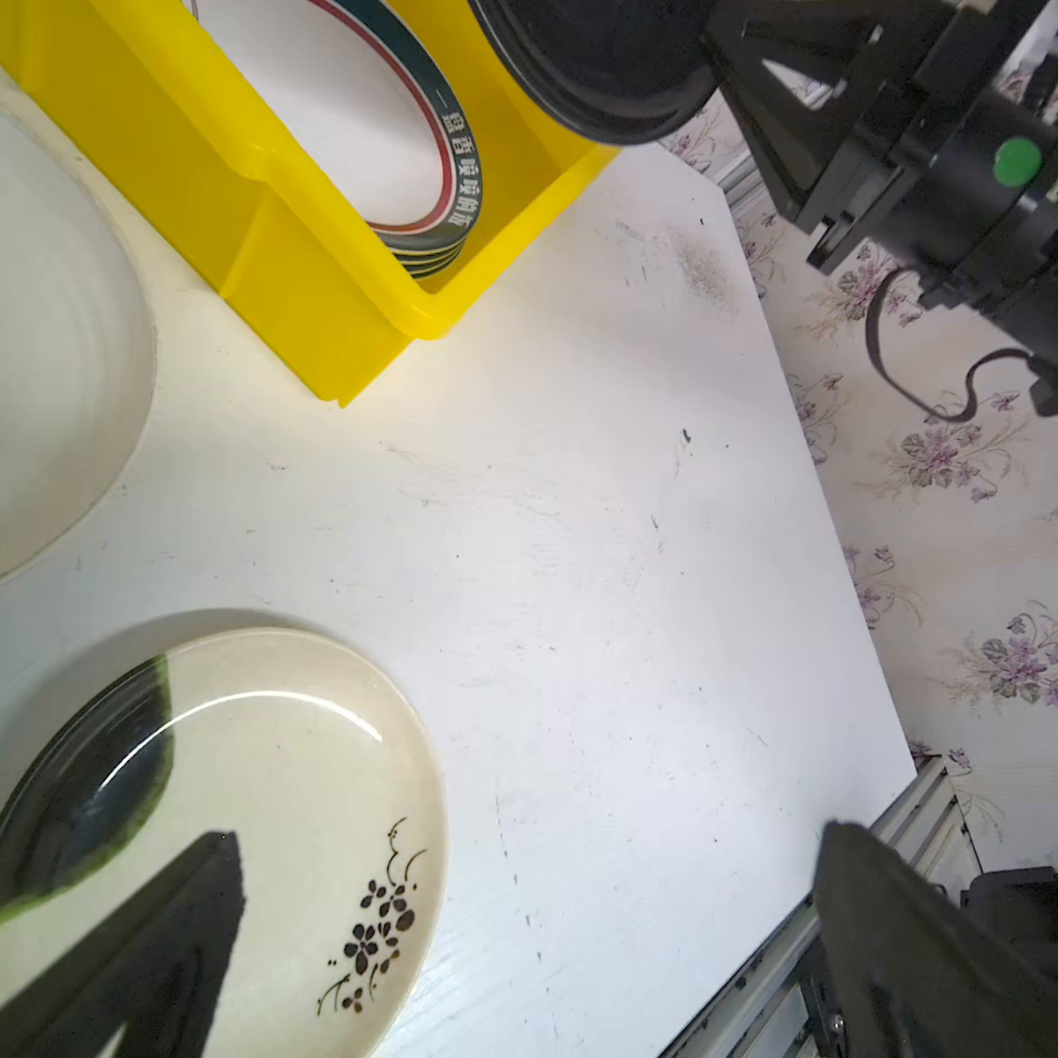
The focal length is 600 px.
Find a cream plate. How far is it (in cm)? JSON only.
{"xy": [260, 736], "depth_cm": 23.1}
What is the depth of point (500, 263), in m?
0.261
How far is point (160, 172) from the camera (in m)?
0.238
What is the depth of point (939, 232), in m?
0.220
